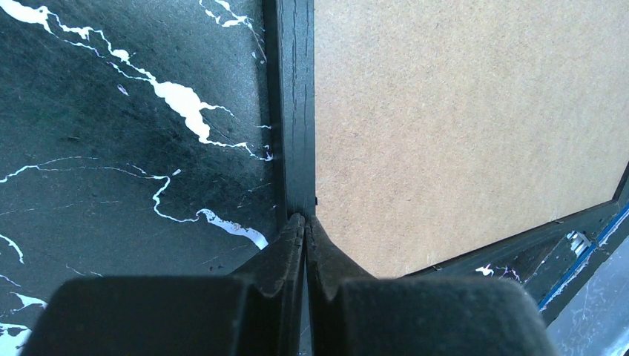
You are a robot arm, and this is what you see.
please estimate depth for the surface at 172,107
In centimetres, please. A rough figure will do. 12 centimetres
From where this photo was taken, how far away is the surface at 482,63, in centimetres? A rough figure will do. 17 centimetres
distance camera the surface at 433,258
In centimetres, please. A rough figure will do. 22 centimetres
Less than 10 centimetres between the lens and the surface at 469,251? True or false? false
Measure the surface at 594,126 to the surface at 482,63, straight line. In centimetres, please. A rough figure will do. 15 centimetres
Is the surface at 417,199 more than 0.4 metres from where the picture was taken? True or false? false
